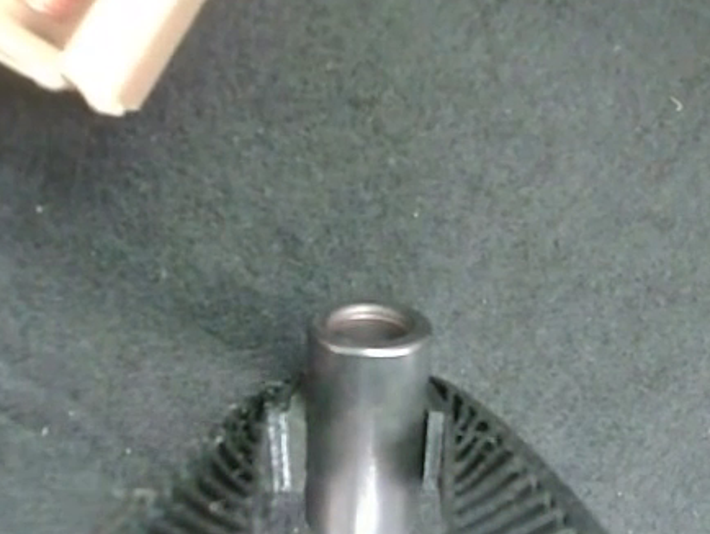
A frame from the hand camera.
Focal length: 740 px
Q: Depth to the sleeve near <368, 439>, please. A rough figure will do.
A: about 5 inches
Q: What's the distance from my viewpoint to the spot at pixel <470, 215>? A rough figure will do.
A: about 6 inches
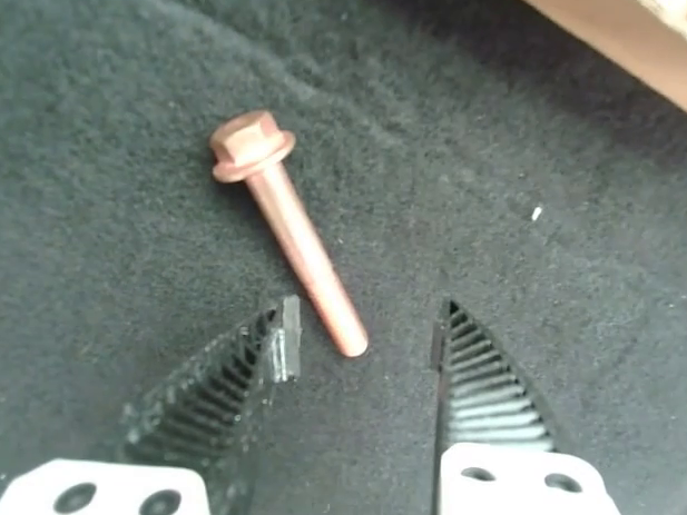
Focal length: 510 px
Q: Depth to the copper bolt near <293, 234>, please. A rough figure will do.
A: about 5 inches
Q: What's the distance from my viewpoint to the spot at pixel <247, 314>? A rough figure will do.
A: about 5 inches
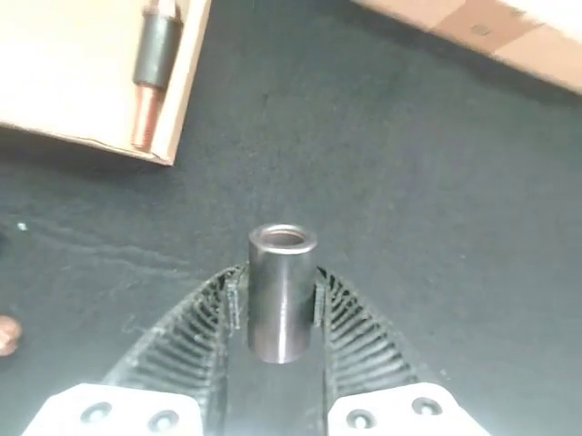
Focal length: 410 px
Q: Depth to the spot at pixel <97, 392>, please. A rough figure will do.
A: about 3 inches
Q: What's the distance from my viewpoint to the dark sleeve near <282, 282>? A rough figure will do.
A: about 4 inches
